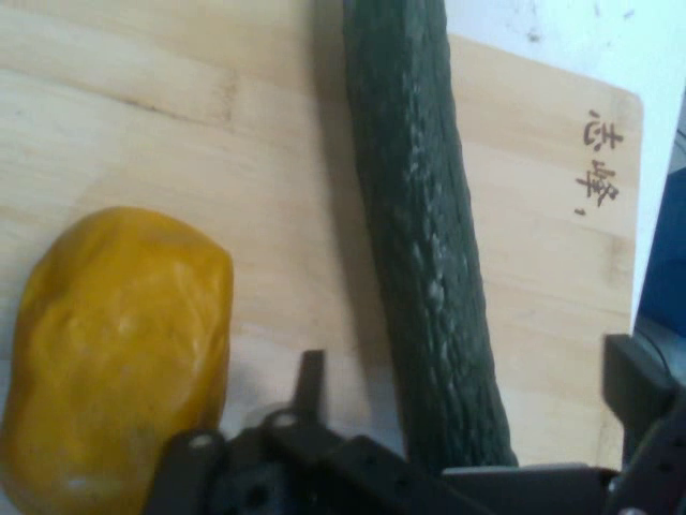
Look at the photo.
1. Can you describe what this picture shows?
A long dark green cucumber and a lumpy yellow-orange object lie on a light wooden board, with parts of a black gripper in front.
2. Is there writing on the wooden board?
Yes, there is.
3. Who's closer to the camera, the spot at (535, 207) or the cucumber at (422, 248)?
cucumber at (422, 248)
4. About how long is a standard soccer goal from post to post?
About 7.3 meters (24 feet).
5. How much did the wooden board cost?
I can't tell its price from a photo.
